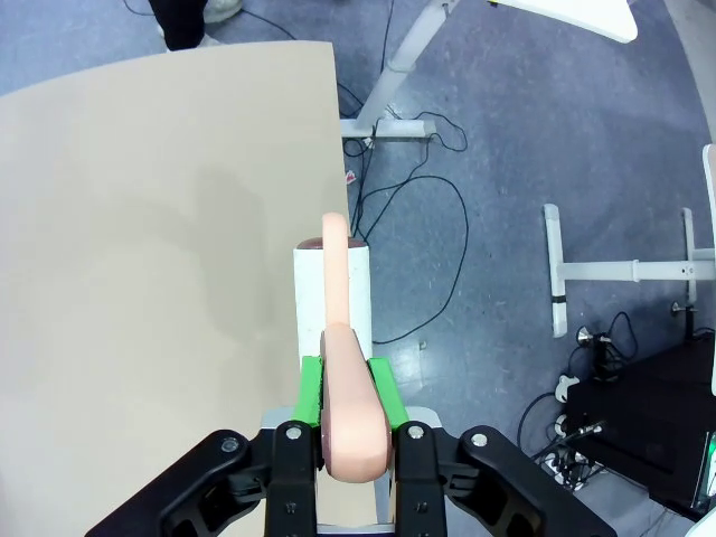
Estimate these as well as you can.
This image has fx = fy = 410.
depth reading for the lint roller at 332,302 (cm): 18
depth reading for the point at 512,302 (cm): 143
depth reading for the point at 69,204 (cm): 32
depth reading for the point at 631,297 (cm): 159
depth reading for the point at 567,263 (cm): 140
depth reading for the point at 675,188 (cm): 169
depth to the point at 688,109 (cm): 177
